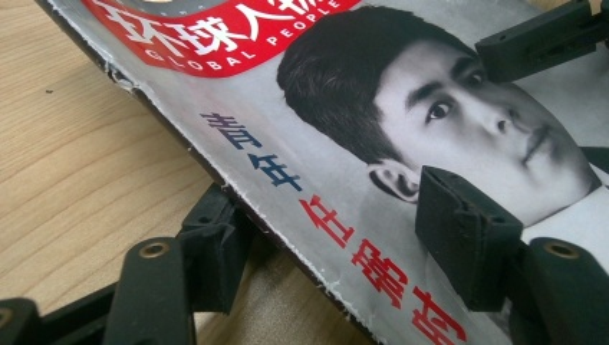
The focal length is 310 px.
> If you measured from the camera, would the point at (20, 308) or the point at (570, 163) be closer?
The point at (20, 308).
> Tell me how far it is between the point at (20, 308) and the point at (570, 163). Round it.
0.16m.
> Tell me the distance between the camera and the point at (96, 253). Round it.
0.10m.
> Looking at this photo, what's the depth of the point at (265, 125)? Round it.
0.11m.
